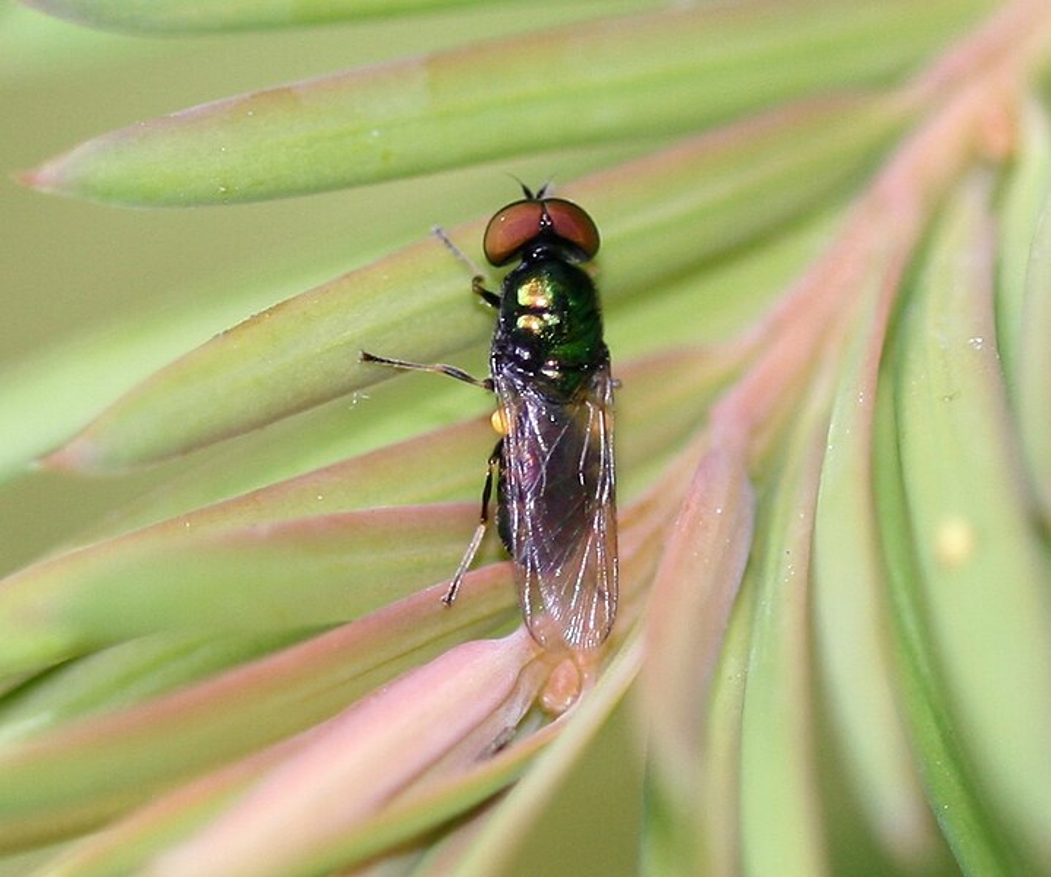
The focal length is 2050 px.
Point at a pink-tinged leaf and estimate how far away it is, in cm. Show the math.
Position in the image: (439, 287)
Opposite edges: (47, 462), (901, 117)
Size in the image = √((901 − 47)² + (462 − 117)²) = 921 px
Physical size ≈ 1.0 cm
Depth = focal length × physical size ÷ size in the image = 2050 × 1.0 ÷ 921 = 2.2 cm
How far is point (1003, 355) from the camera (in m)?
0.022
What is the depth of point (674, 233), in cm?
2.4
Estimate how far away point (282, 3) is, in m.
0.023
